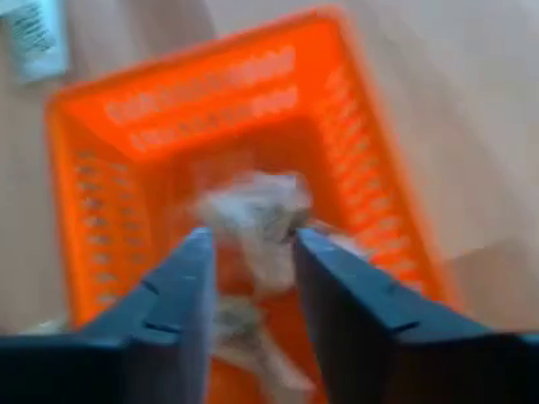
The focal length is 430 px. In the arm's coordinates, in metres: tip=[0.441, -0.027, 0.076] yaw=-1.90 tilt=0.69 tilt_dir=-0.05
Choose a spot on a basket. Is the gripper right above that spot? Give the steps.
Basket: pixel (187, 81)
Where the gripper would land: (282, 267)
Offset right in the picture ≈ -0.031 m
Offset up in the picture ≈ 0.068 m
Picture right, in the arm's axes = (cos(yaw), sin(yaw)) = (cos(-1.90), sin(-1.90)) = (-0.323, -0.946)
Picture up, in the arm's axes = (-sin(yaw), cos(yaw)) = (0.946, -0.323)
Move = offset right × picture right + offset up × picture up = -0.031 × (-0.323, -0.946) + 0.068 × (0.946, -0.323) = (0.074, 0.007) m
Target = tip + move = (0.441, -0.027) + (0.074, 0.007) = (0.515, -0.020) m
Distance to move = √(0.074² + 0.007²) = 0.074 m
Lined up (within 0.02 m)? 0.074 ≥ 0.02, so no
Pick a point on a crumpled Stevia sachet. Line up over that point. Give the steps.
Crumpled Stevia sachet: pixel (254, 215)
Where the gripper would land: (282, 267)
Offset right in the picture ≈ -0.010 m
Offset up in the picture ≈ 0.019 m
Picture right, in the arm's axes = (cos(yaw), sin(yaw)) = (cos(-1.90), sin(-1.90)) = (-0.323, -0.946)
Picture up, in the arm's axes = (-sin(yaw), cos(yaw)) = (0.946, -0.323)
Move = offset right × picture right + offset up × picture up = -0.010 × (-0.323, -0.946) + 0.019 × (0.946, -0.323) = (0.021, 0.003) m
Target = tip + move = (0.441, -0.027) + (0.021, 0.003) = (0.462, -0.024) m
Distance to move = √(0.021² + 0.003²) = 0.021 m
Lined up to begin with (within 0.02 m)? 0.021 ≥ 0.02, so no
